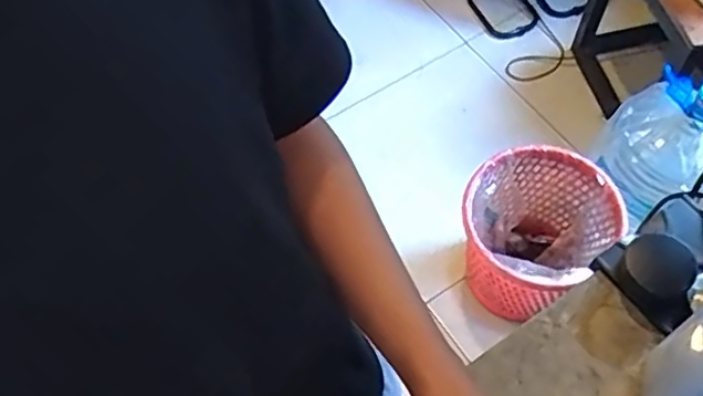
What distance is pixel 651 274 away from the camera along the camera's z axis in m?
0.623

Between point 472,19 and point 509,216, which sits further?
point 472,19

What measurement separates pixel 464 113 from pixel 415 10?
39.8cm

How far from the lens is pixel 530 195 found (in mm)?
1523

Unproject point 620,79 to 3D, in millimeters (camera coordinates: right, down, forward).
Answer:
(753, -333, 1833)

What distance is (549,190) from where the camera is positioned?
149.8 cm

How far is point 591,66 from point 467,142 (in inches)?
16.75

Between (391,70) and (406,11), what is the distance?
211mm

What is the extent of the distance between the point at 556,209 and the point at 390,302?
117.4cm

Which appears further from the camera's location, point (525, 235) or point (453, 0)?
point (453, 0)

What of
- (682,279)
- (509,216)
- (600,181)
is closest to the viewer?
(682,279)

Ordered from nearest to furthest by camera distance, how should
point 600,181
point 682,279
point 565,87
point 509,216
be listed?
point 682,279 < point 600,181 < point 509,216 < point 565,87

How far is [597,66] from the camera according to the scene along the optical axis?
187.2 centimetres

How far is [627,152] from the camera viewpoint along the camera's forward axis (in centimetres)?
137.0

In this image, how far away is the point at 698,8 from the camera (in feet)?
4.619

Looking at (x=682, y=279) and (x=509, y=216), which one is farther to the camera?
(x=509, y=216)

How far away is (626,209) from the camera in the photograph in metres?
1.390

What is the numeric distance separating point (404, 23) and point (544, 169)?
2.575 ft

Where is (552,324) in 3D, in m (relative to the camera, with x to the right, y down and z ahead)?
(0.190, 0.120, 0.619)

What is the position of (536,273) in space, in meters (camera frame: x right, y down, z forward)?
(0.364, 0.149, 1.287)

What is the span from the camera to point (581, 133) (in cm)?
178.9

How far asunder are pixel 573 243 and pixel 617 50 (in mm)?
757

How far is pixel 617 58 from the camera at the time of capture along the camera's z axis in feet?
6.173
